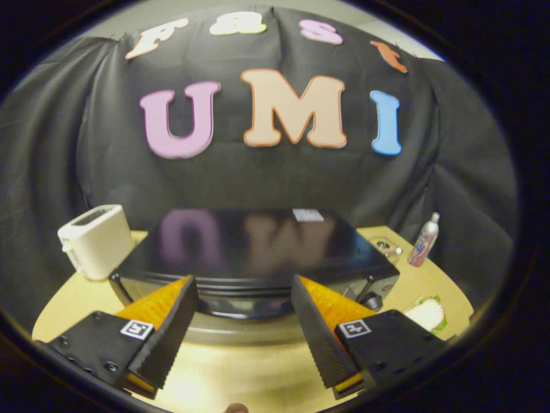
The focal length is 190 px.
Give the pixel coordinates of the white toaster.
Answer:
(96, 241)

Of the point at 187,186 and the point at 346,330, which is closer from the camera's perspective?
the point at 346,330

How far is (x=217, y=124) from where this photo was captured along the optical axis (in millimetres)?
526

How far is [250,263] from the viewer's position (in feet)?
0.63

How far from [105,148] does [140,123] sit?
19.8cm

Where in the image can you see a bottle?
(424, 240)

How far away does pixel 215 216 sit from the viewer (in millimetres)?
310

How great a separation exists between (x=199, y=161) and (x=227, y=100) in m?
0.25

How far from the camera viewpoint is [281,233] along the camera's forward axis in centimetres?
26.6

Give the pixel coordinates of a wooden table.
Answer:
(244, 373)

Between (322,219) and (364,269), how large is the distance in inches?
5.93

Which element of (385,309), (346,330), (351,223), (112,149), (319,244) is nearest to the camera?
(346,330)

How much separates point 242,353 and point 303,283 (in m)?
0.20

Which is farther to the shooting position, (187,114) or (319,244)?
(187,114)

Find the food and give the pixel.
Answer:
[426,314]

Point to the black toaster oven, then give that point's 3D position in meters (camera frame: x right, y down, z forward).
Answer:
(252, 252), at (-0.025, 0.062, 0.211)

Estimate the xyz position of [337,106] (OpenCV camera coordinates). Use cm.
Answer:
(23.5, -40.4, 55.6)

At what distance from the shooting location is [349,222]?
2.443 feet

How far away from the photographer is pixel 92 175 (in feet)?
1.61

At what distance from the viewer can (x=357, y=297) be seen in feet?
0.62

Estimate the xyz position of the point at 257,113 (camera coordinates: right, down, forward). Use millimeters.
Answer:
(-45, -338, 528)

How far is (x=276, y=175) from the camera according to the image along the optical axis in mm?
626
